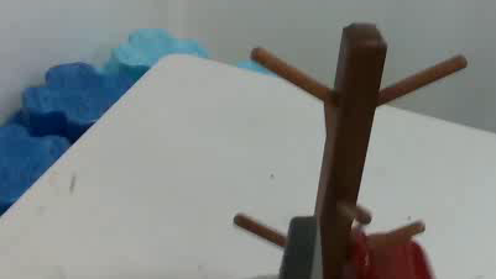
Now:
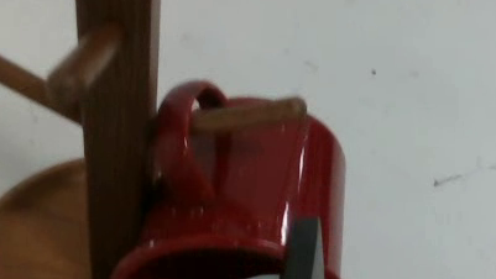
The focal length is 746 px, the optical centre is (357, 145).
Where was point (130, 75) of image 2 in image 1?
[340, 224]
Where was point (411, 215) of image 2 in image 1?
out of view
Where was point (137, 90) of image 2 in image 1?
[342, 231]
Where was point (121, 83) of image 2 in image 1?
[335, 229]
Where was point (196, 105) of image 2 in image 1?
[357, 239]
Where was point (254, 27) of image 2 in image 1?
hidden
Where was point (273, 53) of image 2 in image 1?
hidden
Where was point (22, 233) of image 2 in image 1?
out of view
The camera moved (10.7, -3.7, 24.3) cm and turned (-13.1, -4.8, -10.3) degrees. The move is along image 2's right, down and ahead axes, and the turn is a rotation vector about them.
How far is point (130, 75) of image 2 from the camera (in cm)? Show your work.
Match in image 1: (340, 224)
Lens distortion: small
With the camera's turn undone = (340, 224) rotated by (13.1, 4.8, 10.3) degrees = (404, 55)
Shift in x = 404 − 130 = 274 px
Pixels from centre = 404 − 357 = 47 px
Depth = (focal length × move right − pixels from centre × move ahead) / shift = (746 × 10.7 − 47 × 24.3) / 274 = (7982.2 − 1142.1) / 274 = 6840.1 / 274 = 25.0 cm
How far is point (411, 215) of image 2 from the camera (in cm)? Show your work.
Match in image 1: out of view, so can't triangulate
Depth by eye ≈ 46.3 cm
